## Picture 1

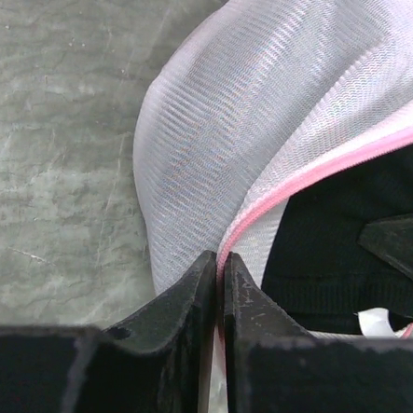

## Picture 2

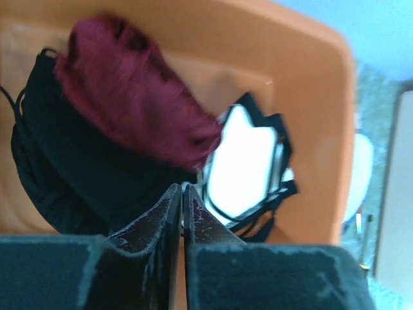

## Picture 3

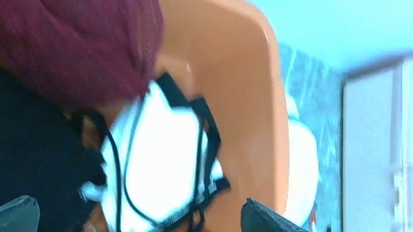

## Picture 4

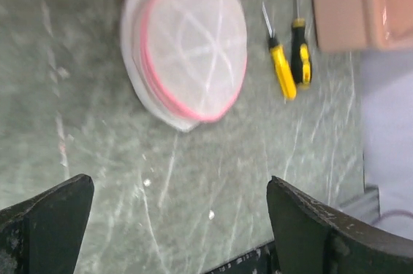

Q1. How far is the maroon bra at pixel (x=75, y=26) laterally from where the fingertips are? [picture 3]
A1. left 4.9 centimeters

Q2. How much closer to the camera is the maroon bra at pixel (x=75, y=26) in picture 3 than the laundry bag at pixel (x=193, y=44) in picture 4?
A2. 7.4 centimeters

